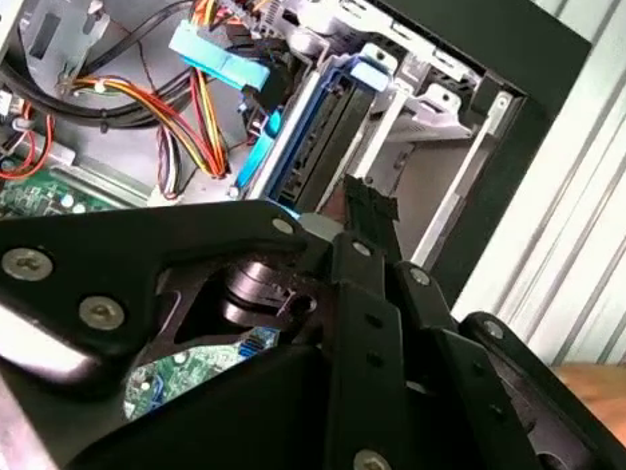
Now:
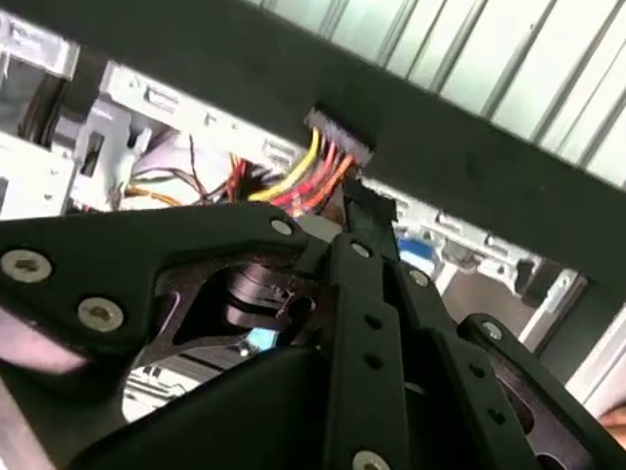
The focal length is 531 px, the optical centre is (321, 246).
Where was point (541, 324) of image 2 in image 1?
[481, 150]
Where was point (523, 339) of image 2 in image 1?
[469, 161]
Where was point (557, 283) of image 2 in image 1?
[495, 104]
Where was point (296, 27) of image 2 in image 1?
out of view
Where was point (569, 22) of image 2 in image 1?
out of view
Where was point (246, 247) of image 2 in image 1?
on the gripper
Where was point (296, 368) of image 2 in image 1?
on the gripper
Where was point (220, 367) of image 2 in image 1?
hidden
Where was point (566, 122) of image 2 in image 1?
hidden
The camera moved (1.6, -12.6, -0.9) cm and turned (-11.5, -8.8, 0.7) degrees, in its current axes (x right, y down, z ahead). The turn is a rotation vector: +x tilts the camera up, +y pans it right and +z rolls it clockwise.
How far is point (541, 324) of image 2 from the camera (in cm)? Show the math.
Match in image 1: (481, 150)
Lens distortion: small
Corrected for the turn = (481, 150) rotated by (11.5, 8.8, -0.7) degrees = (587, 21)
Shift in y = 21 - 324 = -303 px
Pixels from centre = 21 - 246 = -225 px
Depth = (focal length * move down - pixels from centre * move ahead) / shift = (531 * (-12.6) - (-225) * (-0.9)) / (-303) = (-6690.6 - 202.5) / (-303) = -6893.1 / (-303) = 22.7 cm
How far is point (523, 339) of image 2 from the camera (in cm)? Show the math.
Match in image 1: (469, 161)
Lens distortion: small
Corrected for the turn = (469, 161) rotated by (11.5, 8.8, -0.7) degrees = (572, 35)
Shift in y = 35 - 339 = -304 px
Pixels from centre = 35 - 246 = -211 px
Depth = (focal length * move down - pixels from centre * move ahead) / shift = (531 * (-12.6) - (-211) * (-0.9)) / (-304) = (-6690.6 - 189.9) / (-304) = -6880.5 / (-304) = 22.6 cm
